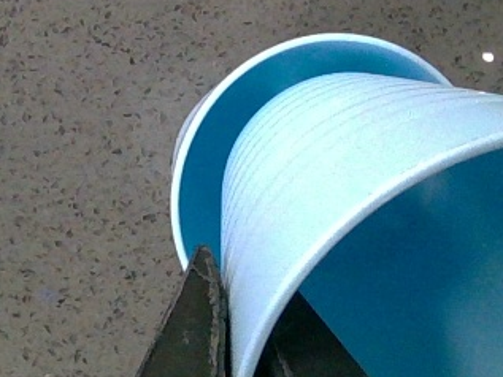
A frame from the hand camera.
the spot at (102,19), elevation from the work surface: 0cm
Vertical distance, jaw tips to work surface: 12cm
